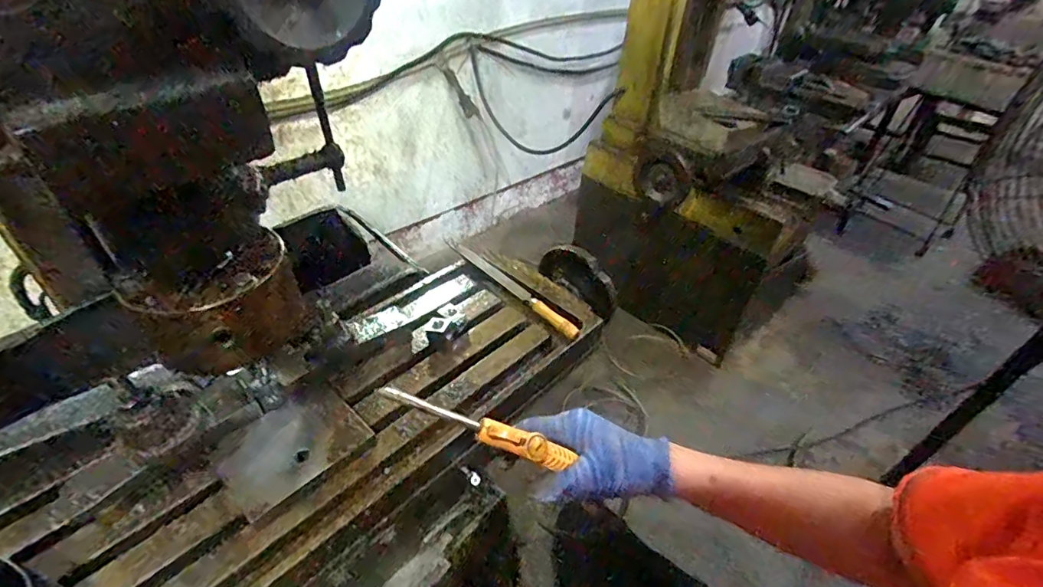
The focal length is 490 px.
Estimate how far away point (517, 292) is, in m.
0.71
